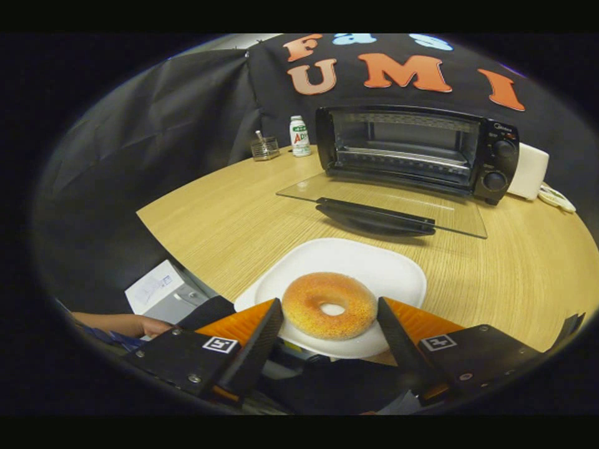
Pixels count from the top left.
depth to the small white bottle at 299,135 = 21 inches
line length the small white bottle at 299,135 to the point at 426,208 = 19 inches
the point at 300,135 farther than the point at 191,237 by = 11 inches
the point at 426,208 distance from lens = 9 inches
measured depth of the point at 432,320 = 3 inches
